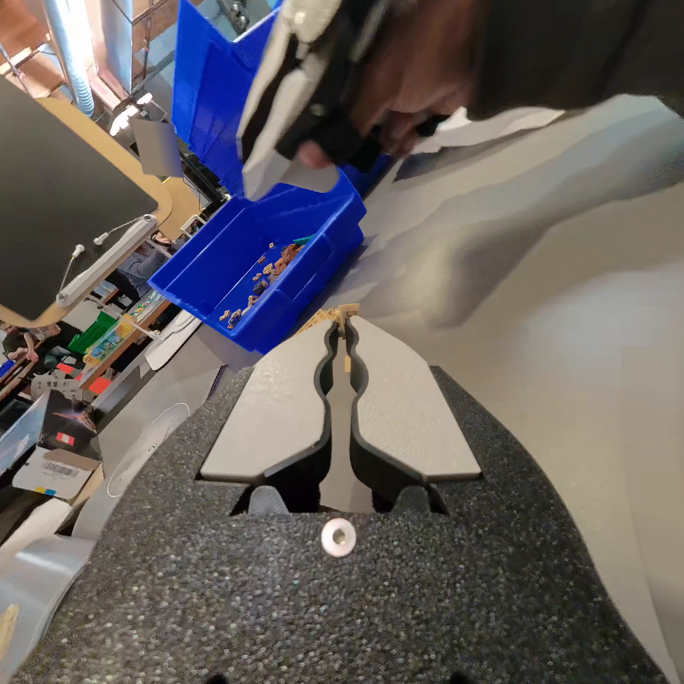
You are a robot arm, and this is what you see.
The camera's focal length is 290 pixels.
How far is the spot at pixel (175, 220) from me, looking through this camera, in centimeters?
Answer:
164.8
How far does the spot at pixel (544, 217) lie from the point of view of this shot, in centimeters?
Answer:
20.7
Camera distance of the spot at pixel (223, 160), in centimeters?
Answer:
48.1
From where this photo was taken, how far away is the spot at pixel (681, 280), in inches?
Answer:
5.3
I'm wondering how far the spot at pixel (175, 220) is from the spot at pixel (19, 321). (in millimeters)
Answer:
1441
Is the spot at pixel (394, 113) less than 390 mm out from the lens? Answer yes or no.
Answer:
Yes
